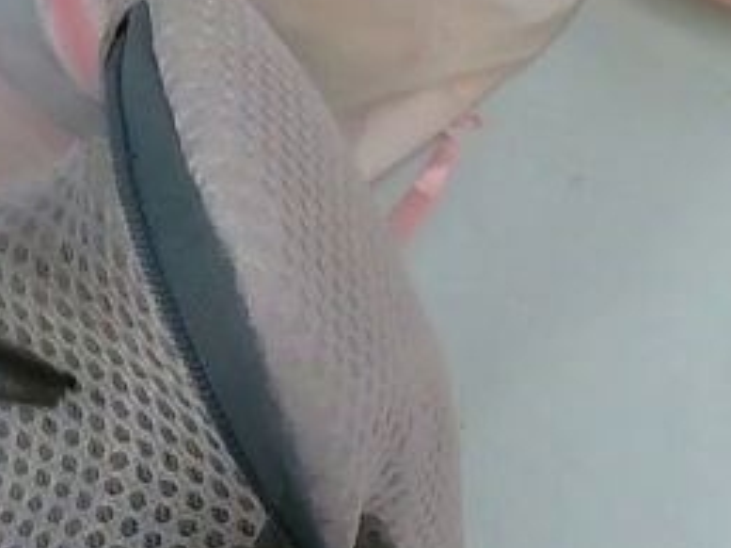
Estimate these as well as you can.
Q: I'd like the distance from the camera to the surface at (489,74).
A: 41.1 cm
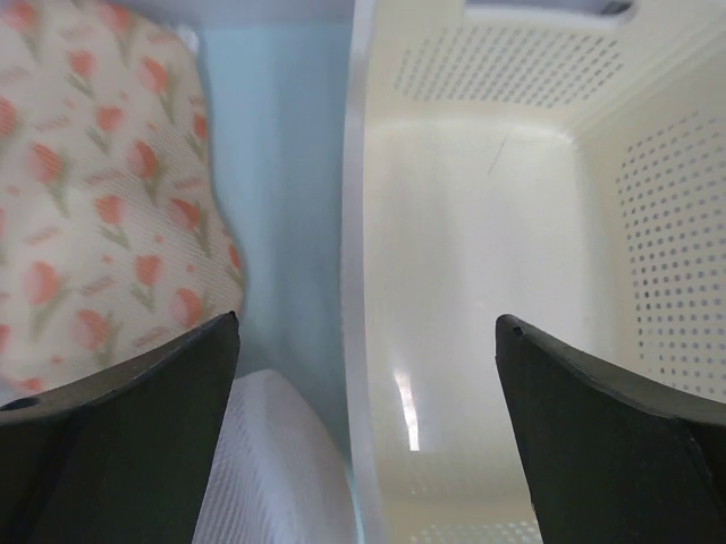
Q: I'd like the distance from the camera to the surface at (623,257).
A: 38.0 cm
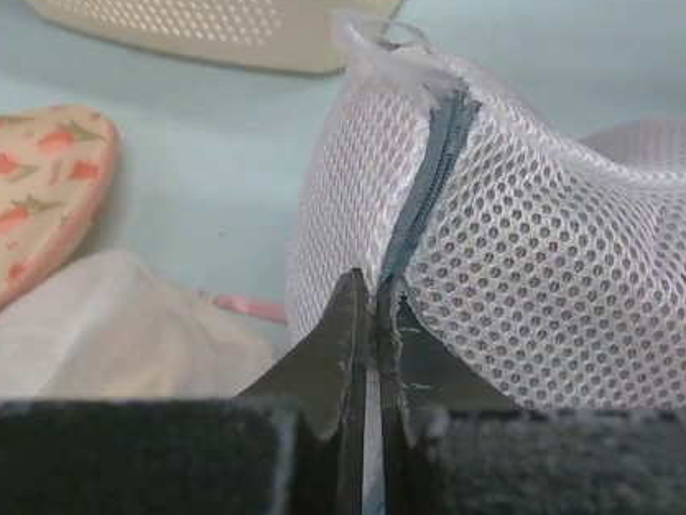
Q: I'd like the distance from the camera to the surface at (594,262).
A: 15.2 cm
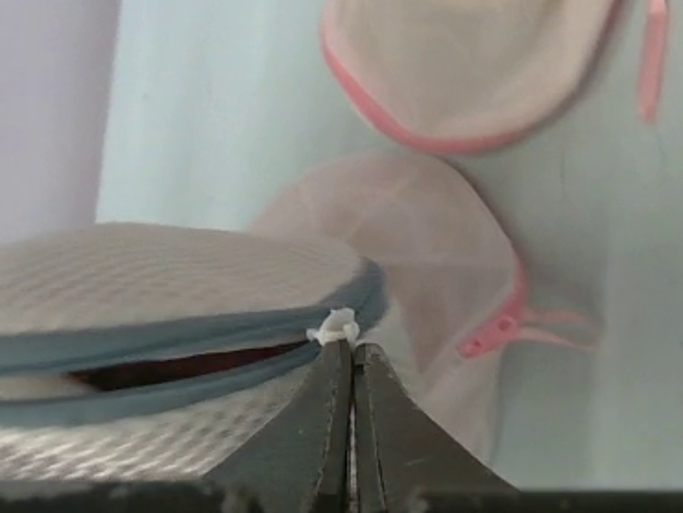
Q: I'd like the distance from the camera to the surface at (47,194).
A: 81.2 cm
